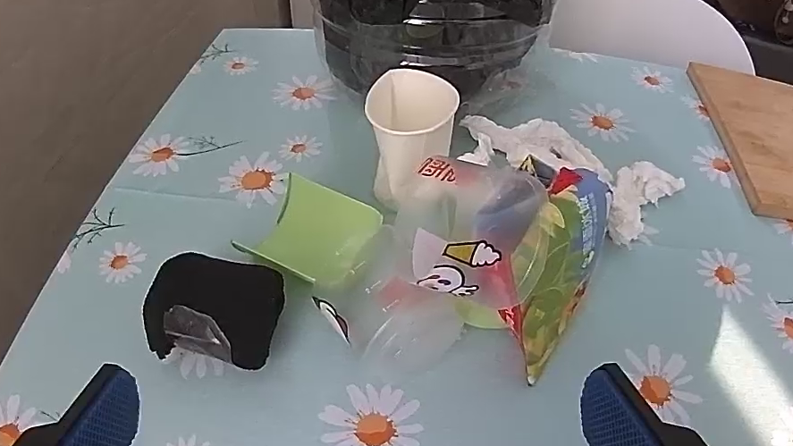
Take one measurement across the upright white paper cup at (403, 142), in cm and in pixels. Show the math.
Real span ~ 10.8 cm
Edge pixels: (390, 207), (419, 69)
Apparent span = sqrt((419 - 390)**2 + (207 - 69)**2) = 141 px
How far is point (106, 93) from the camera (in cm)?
76.3
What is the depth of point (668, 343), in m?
0.331
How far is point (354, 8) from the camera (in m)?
0.427
